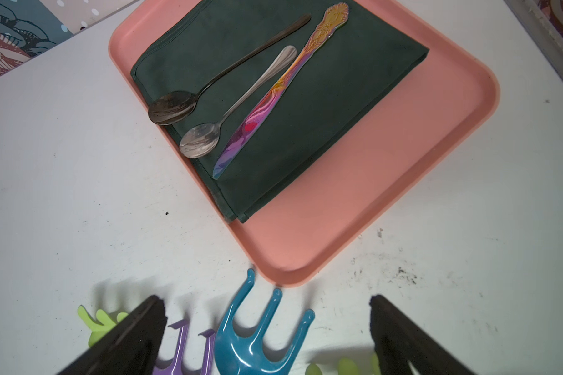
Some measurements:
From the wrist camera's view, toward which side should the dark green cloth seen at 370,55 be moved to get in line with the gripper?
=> Left
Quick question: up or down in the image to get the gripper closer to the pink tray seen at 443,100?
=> Up
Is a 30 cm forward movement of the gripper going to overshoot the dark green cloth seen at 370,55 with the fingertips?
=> Yes
